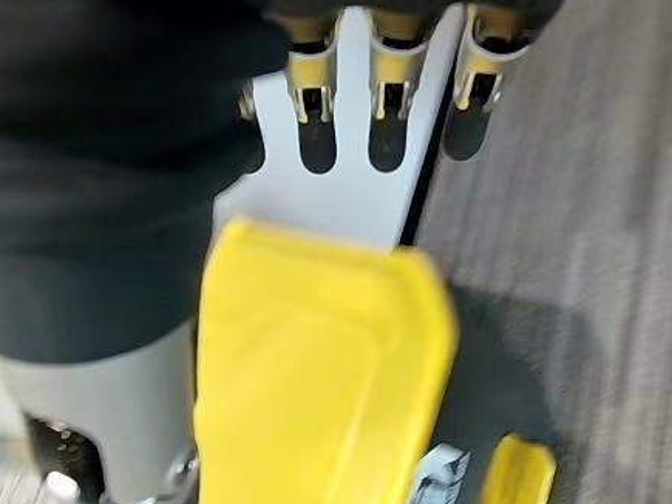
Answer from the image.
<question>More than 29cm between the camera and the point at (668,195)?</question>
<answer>yes</answer>
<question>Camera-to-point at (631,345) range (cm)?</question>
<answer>58.3cm</answer>
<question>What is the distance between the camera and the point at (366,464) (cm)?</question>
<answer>30.5cm</answer>
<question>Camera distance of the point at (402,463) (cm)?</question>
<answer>29.4cm</answer>
